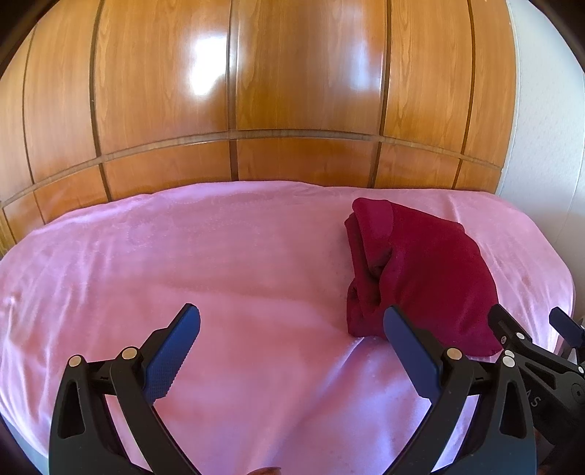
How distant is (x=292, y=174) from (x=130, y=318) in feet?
1.615

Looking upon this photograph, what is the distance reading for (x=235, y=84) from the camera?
42.0 centimetres

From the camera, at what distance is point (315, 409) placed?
15.8 cm

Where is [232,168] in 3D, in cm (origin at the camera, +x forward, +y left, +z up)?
(53.7, 15.3, 18.0)

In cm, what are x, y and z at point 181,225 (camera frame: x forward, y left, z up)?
(39.2, 21.1, 2.8)

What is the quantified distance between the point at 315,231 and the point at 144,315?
0.299 meters

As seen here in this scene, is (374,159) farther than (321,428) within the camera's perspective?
Yes

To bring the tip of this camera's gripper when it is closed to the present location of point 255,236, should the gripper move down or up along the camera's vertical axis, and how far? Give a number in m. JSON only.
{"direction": "up", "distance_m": 0.041}

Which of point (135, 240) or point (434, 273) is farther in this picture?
point (135, 240)

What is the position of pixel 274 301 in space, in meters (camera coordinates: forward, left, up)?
(0.260, 0.021, -0.073)

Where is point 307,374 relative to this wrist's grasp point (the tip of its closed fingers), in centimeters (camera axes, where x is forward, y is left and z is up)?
(5.5, -1.4, -9.1)

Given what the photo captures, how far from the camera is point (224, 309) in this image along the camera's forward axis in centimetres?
24.9

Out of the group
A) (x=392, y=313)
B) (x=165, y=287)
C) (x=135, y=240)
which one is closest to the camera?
(x=392, y=313)

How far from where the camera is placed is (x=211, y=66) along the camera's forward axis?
0.379 meters

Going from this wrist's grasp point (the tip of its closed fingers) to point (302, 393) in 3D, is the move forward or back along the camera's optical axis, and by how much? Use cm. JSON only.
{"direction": "forward", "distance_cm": 3.9}

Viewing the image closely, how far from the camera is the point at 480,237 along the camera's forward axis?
424 millimetres

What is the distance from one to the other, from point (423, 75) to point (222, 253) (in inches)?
27.43

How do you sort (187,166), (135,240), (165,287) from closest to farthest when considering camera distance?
(165,287) < (135,240) < (187,166)

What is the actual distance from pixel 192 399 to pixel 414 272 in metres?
0.269

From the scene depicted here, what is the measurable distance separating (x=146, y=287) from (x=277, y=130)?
444mm

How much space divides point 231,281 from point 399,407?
249 millimetres

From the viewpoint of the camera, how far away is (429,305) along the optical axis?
0.629 ft

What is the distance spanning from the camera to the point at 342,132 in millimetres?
531

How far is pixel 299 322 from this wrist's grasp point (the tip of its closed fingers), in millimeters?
119

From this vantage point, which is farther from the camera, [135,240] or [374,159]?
[374,159]

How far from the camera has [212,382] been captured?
17.8 cm

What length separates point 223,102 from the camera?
1.438ft
